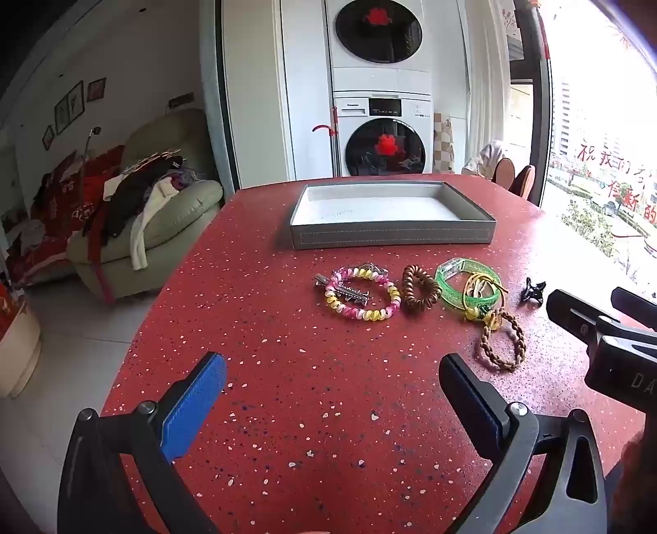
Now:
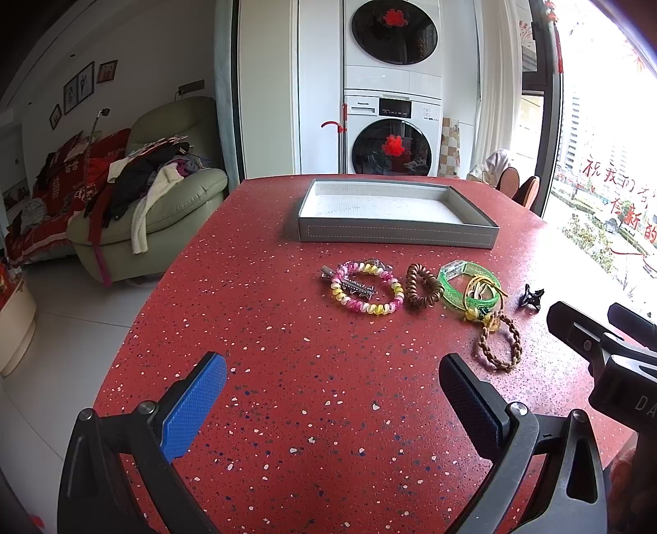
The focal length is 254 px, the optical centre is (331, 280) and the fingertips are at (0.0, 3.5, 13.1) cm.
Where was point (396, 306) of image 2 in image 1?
[392, 311]
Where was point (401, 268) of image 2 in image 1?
[397, 271]
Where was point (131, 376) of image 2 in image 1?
[132, 395]
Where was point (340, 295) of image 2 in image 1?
[335, 303]
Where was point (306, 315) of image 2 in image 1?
[301, 325]
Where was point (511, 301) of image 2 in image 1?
[512, 297]
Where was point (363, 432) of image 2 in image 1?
[362, 444]
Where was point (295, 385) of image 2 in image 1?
[292, 399]
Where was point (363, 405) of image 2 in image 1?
[362, 416]
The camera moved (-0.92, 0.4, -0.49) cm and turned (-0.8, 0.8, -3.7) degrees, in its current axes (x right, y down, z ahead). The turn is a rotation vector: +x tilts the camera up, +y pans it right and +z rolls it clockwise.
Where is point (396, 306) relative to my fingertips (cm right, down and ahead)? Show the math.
Match in image 1: (392, 311)
Lens distortion: too large to triangulate
Estimated depth ≈ 22.9 cm
Right of the camera ≈ 6.0 cm
Down from the camera ≈ 2.4 cm
Offset = (right, down, depth) - fingertips = (6.0, 2.4, 22.9) - (0.0, 3.5, 13.1) = (6.0, -1.1, 9.8) cm
Between the fingers? no
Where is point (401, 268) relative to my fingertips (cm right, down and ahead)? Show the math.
Match in image 1: (397, 271)
Lens distortion: small
Corrected for the turn = (397, 271) rotated by (0.8, -0.8, 3.7) degrees = (394, 272)
Parallax in x = 394 - 401 = -7 px, too small to triangulate
Estimated depth ≈ 28.3 cm
Right of the camera ≈ 8.0 cm
Down from the camera ≈ -1.4 cm
Offset = (right, down, depth) - fingertips = (8.0, -1.4, 28.3) - (0.0, 3.5, 13.1) = (8.0, -4.9, 15.2) cm
Between the fingers? no
